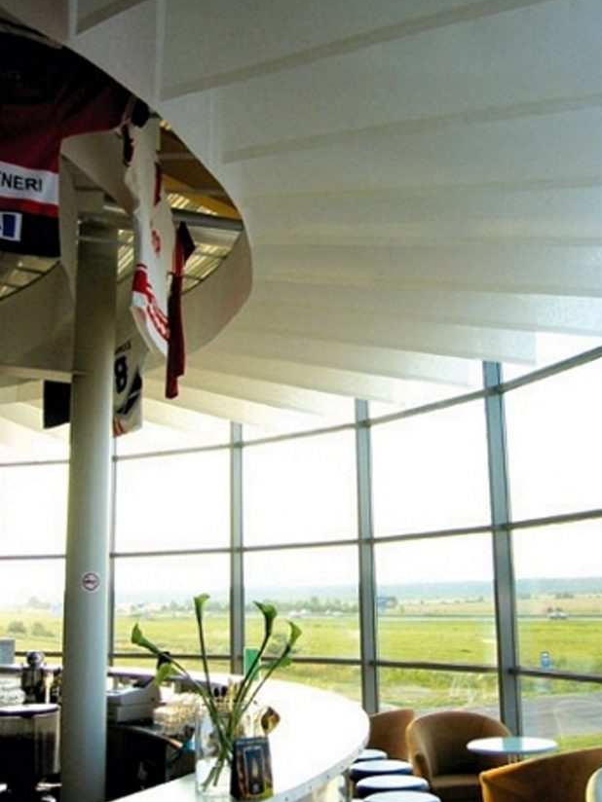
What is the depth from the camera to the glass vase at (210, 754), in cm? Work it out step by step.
Opposite edges: (206, 711), (209, 796)
Physical size parallel to the image plane: about 27.1 cm
Size in the image = sqrt((209 - 206)^2 + (796 - 711)^2) = 85 px
Focal length: about 990 px
Depth = focal length * physical size / size in the image = 990 * 27.1 / 85 = 315.6 cm
